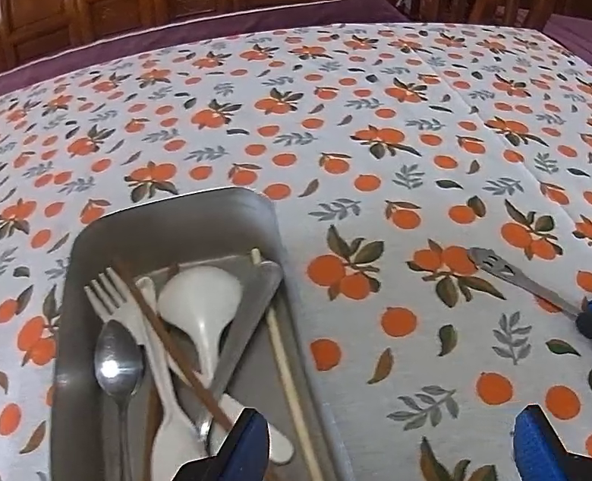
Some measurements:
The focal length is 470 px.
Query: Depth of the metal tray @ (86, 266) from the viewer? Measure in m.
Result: approx. 0.263 meters
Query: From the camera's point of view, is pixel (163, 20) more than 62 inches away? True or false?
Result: false
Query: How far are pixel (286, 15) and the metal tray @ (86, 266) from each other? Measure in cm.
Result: approx. 103.4 centimeters
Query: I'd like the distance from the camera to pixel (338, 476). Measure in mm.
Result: approx. 198 millimeters
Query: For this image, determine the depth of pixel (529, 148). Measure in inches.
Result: approx. 15.7 inches
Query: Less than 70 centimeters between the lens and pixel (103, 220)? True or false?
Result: true
